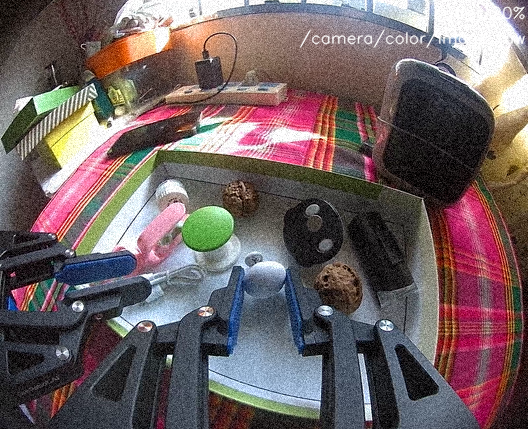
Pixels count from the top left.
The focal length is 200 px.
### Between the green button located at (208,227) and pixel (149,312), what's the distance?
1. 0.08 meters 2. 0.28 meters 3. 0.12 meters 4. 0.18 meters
1

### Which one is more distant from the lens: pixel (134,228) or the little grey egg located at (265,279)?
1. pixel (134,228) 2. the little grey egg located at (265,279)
1

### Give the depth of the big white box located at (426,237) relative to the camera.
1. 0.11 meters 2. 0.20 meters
1

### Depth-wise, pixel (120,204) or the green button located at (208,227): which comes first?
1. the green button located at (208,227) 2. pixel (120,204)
1

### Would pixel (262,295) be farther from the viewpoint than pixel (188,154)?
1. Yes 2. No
2

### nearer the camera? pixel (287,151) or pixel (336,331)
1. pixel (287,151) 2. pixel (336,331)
2

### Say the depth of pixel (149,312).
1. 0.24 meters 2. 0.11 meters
2

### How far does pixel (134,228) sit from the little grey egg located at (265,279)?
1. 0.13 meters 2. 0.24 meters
1

